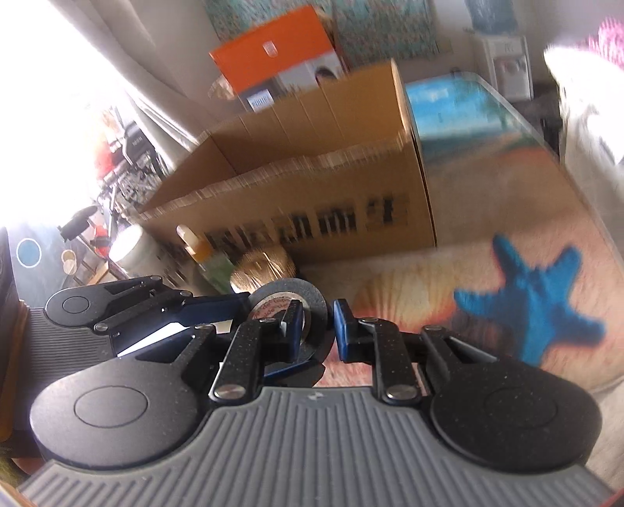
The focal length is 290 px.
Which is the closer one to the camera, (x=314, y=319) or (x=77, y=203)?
(x=314, y=319)

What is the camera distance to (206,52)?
139.0 cm

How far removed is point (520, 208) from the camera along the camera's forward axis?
227 millimetres

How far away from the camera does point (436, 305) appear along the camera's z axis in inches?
8.09

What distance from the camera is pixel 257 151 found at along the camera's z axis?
0.45m

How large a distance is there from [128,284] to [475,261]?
25.8 cm

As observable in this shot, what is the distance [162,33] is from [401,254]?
5.277 ft

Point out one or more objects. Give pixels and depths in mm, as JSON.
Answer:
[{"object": "orange box", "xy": [273, 55], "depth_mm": 955}, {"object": "dropper bottle", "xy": [203, 254], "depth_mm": 255}, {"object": "gold-lidded jar", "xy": [259, 269], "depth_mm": 250}]

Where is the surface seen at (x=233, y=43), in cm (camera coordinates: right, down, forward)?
(-31.2, -74.5, 90.9)

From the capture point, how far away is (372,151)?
18.1 cm

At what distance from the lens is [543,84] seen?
1.19m

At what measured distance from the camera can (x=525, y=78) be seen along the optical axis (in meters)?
1.08

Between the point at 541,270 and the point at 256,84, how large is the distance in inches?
45.69

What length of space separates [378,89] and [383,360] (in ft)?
1.19

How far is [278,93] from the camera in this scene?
1.08 m

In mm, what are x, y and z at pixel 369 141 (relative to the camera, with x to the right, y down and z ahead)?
(79, -140, 403)

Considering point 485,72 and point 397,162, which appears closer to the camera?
point 397,162

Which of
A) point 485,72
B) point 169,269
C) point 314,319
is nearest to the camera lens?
point 314,319
